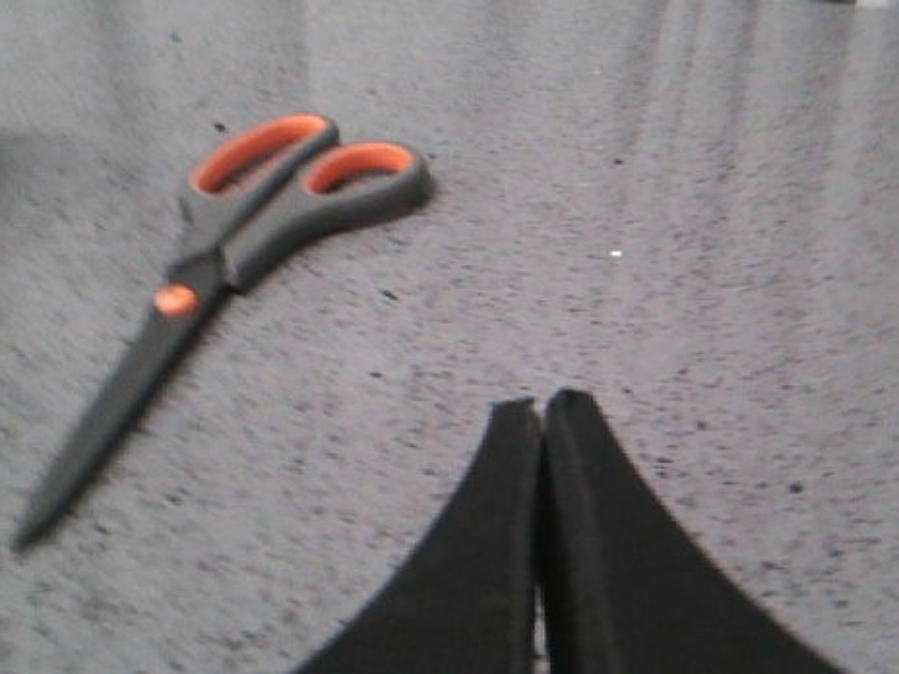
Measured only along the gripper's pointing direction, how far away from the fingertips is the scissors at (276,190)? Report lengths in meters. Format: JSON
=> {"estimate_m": 0.204}
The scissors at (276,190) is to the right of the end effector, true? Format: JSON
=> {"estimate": false}
